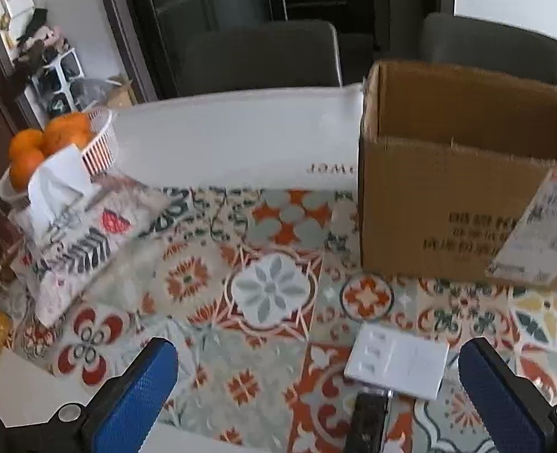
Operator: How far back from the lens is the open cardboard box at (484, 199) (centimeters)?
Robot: That's 21.2 centimeters.
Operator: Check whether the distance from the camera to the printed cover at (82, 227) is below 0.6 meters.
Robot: yes
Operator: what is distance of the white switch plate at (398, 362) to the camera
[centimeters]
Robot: Maybe 24.0 centimeters.
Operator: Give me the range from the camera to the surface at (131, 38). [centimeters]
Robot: The depth is 149.0 centimeters.
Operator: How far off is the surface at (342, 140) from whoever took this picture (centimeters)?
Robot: Somewhere near 48.4 centimeters.
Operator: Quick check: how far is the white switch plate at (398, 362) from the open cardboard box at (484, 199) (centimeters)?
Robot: It's about 14.0 centimeters.
